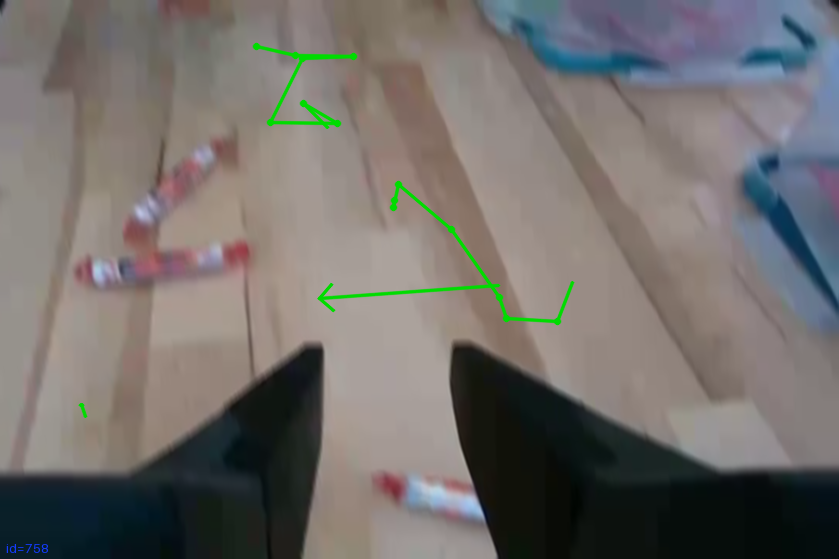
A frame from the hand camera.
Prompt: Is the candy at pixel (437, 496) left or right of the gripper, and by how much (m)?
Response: right 0.024 m

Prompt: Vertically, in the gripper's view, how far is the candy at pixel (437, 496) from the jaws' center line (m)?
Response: down 0.086 m

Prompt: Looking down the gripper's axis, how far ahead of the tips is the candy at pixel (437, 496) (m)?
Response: 0.053 m

